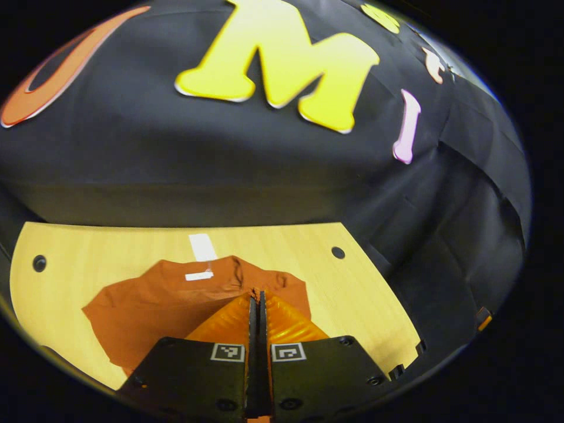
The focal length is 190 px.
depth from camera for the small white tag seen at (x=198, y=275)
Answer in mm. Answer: 347 mm.
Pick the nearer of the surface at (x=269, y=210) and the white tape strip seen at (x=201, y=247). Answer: The white tape strip seen at (x=201, y=247).
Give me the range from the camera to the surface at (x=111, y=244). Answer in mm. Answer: 309 mm.
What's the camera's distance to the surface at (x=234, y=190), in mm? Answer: 406 mm.
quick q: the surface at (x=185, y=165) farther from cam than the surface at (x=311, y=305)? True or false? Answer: False.
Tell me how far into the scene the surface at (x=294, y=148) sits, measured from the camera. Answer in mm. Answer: 372 mm.
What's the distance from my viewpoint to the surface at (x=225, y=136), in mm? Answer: 304 mm.
